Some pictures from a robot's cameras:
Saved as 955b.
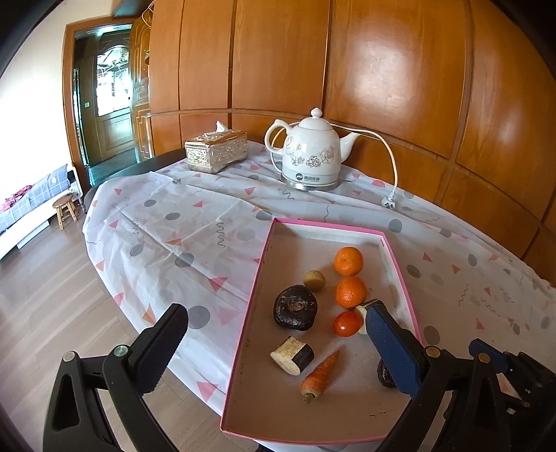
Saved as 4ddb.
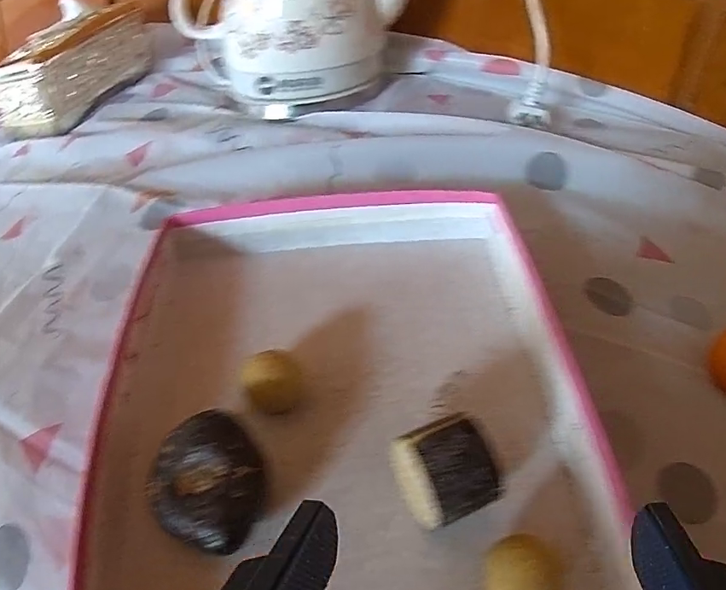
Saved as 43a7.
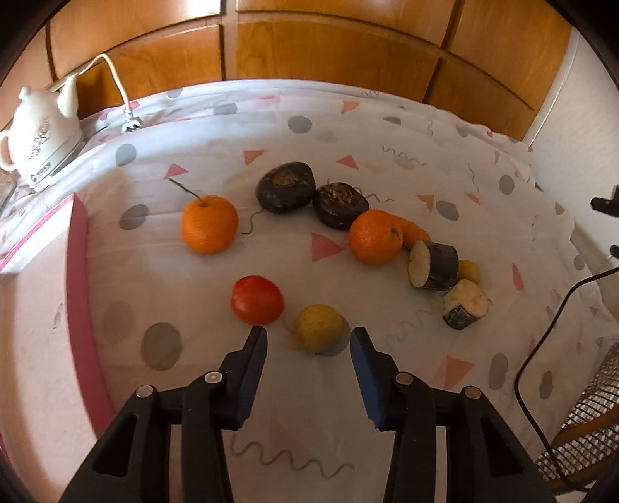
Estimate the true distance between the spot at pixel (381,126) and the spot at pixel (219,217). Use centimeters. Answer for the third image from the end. 46.2 cm.
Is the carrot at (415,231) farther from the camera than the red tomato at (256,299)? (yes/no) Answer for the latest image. Yes.
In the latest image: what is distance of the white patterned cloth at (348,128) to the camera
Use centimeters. 26.7 cm.
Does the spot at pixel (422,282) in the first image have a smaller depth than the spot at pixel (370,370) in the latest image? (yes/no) No.
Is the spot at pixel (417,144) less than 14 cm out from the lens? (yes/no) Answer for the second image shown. No.
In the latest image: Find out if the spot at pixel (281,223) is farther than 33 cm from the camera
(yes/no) No.
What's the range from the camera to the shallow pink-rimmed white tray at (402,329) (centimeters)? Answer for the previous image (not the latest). 24.5 cm.
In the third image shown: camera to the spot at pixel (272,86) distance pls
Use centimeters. 29.6 cm.
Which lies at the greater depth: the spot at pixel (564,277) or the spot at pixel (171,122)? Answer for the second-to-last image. The spot at pixel (171,122).
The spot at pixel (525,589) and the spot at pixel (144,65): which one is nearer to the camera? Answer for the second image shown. The spot at pixel (525,589).
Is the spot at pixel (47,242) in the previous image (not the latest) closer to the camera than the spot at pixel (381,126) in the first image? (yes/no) Yes.
